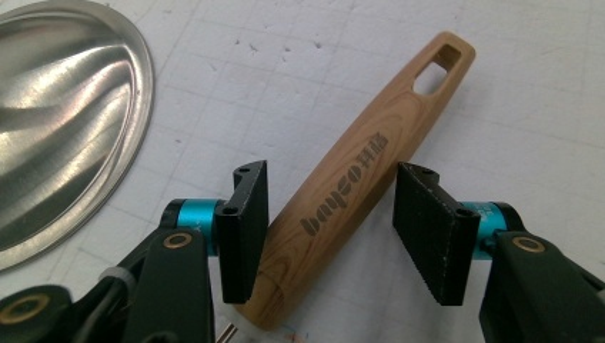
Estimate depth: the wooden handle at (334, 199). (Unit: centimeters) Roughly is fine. 10cm.
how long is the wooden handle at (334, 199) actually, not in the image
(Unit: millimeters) 123mm.
